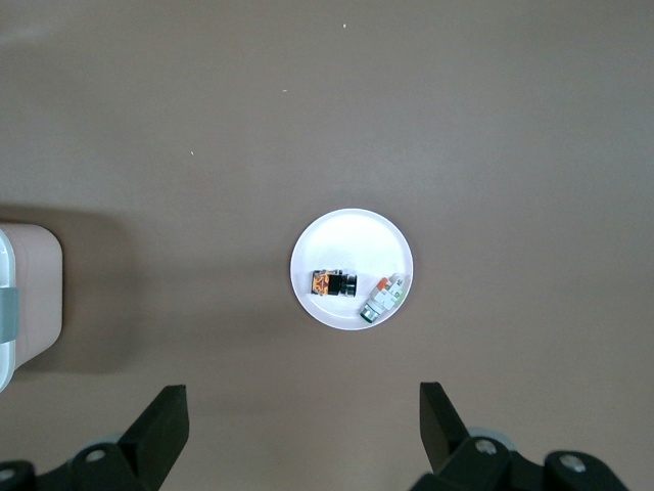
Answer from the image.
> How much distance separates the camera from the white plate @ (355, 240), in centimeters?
Around 60 centimeters.
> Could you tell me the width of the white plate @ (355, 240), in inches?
Looks like 7 inches.
